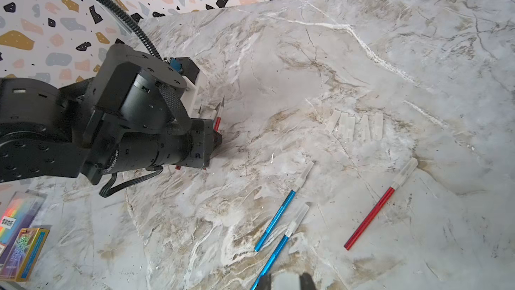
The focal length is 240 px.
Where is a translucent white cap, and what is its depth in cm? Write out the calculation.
Position in the image: (301, 178)
Edge pixels: (294, 190), (311, 162)
Span in pixels = √((311 − 294)² + (190 − 162)²) = 33 px
Physical span ≈ 4.8 cm
Depth = focal length × physical span / span in pixels = 240 × 4.8 / 33 = 34.9 cm
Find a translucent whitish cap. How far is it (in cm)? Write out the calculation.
Position in the image: (411, 165)
Edge pixels: (393, 188), (416, 159)
Span in pixels = √((416 − 393)² + (188 − 159)²) = 37 px
Physical span ≈ 4.7 cm
Depth = focal length × physical span / span in pixels = 240 × 4.7 / 37 = 30.5 cm
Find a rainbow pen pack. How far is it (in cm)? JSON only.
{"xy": [25, 202], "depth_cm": 52.6}
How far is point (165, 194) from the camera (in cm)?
42.9
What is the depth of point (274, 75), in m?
0.474
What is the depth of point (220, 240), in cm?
35.8
